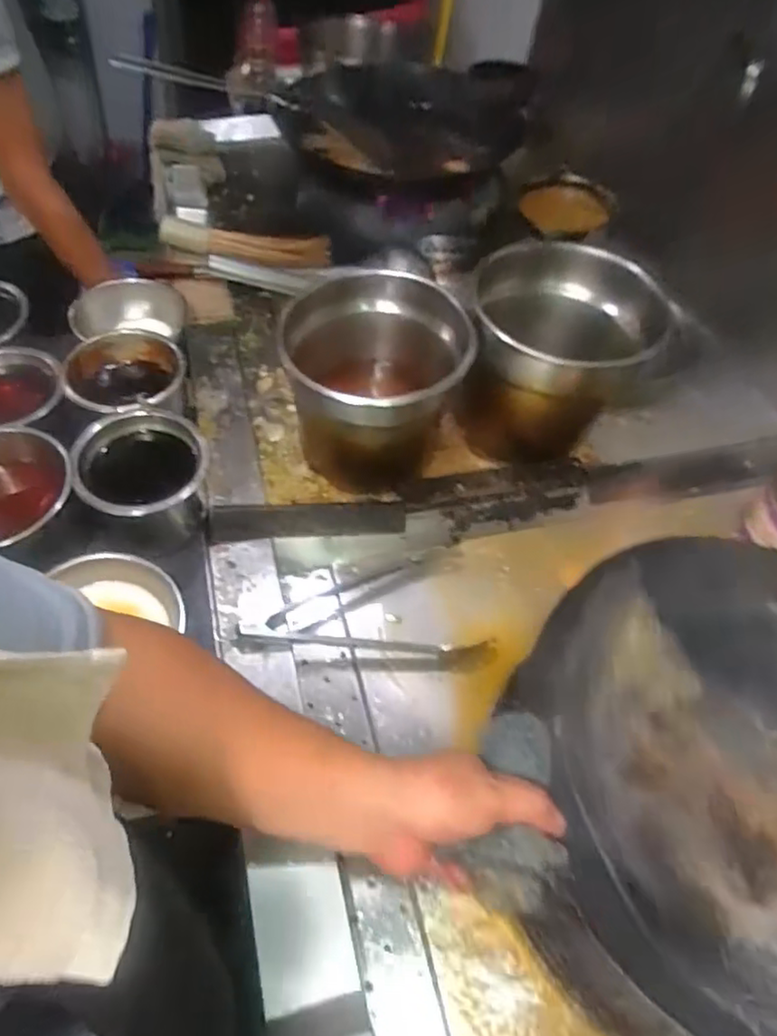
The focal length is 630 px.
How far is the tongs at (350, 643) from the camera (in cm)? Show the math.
Edge pixels: (238, 625), (490, 643)
Actual size ≈ 29.1 cm
Size in the image = √((490 - 238)² + (643 - 625)²) = 253 px
Depth = focal length · actual size / size in the image = 630 · 29.1 / 253 = 72.5 cm
